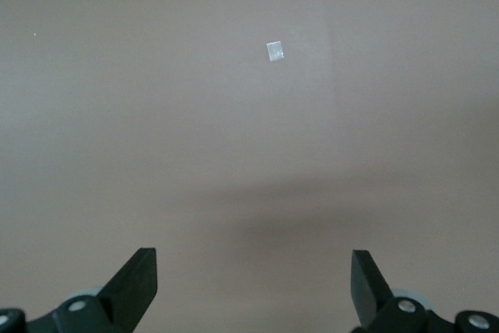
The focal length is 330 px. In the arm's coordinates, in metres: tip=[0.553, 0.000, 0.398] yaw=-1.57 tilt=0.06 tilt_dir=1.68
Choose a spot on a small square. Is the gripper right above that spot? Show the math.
Small square: pixel (275, 51)
Where the gripper would land: (284, 145)
Error right in the image ≈ -0.013 m
Error up in the image ≈ 0.160 m
Image right, in the arm's axes = (cos(yaw), sin(yaw)) = (cos(-1.57), sin(-1.57)) = (0.001, -1.000)
Image up, in the arm's axes = (-sin(yaw), cos(yaw)) = (1.000, 0.001)
Move = error right × image right + error up × image up = -0.013 × (0.001, -1.000) + 0.160 × (1.000, 0.001) = (0.160, 0.013) m
Target = tip + move = (0.553, 0.000) + (0.160, 0.013) = (0.713, 0.013) m
Distance to move = √(0.160² + 0.013²) = 0.161 m
Lined up (within 0.02 m)? 0.161 ≥ 0.02, so no
